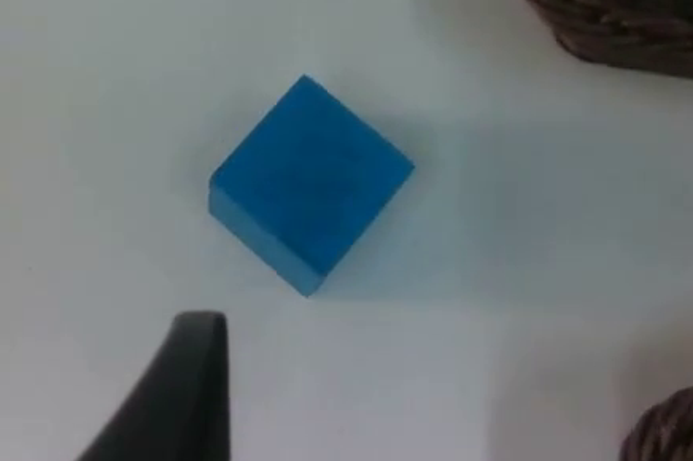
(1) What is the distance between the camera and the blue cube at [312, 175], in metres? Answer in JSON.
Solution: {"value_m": 0.317}
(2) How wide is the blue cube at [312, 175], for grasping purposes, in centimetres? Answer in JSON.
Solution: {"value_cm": 4.8}
